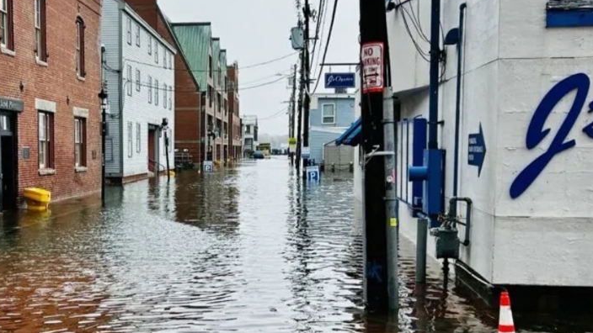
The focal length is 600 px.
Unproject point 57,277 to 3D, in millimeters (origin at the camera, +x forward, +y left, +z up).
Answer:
(8504, 3451, -1613)

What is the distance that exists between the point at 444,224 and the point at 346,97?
43854 mm

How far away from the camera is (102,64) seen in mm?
27439

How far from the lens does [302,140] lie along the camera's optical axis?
123ft

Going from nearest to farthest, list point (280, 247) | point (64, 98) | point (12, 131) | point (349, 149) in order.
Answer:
point (280, 247) < point (12, 131) < point (64, 98) < point (349, 149)

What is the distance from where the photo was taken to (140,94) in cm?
3247

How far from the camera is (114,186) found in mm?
27724

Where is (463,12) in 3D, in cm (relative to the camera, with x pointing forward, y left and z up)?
(819, -226, 210)

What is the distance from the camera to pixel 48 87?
19.3 m

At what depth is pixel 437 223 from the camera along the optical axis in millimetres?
9208

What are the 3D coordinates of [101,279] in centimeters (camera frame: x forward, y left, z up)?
(843, 278, -161)

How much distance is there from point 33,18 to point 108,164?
11.1 metres

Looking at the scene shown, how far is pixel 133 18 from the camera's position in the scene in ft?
99.6

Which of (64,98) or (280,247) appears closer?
(280,247)

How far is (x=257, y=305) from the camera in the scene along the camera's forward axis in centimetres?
721

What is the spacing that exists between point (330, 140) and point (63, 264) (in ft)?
135

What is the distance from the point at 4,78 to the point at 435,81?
12648 mm

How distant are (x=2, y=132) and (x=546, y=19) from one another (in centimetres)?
1464

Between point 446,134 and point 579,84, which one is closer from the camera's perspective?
point 579,84

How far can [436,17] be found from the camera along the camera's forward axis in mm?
8980

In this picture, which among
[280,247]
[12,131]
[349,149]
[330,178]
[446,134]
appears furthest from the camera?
[349,149]

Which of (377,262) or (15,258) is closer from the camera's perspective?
(377,262)

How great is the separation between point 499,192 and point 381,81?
1.89m
